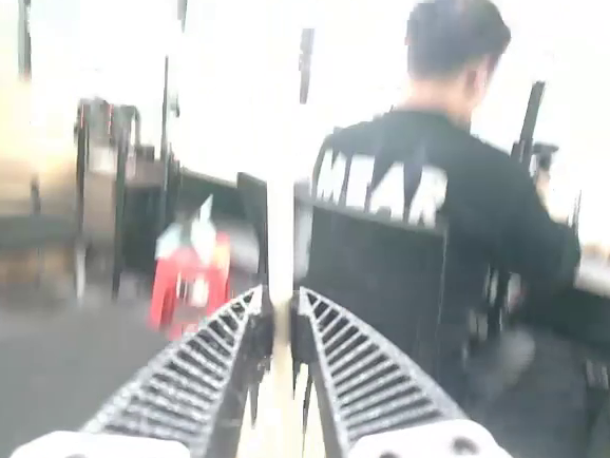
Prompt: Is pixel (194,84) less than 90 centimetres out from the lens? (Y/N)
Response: N

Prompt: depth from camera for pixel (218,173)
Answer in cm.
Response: 207.5 centimetres

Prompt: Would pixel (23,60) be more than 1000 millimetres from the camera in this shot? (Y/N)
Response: Y

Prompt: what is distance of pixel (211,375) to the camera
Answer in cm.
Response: 9.4 centimetres

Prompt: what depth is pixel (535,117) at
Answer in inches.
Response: 60.4 inches

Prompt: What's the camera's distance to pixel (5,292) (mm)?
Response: 1910 millimetres

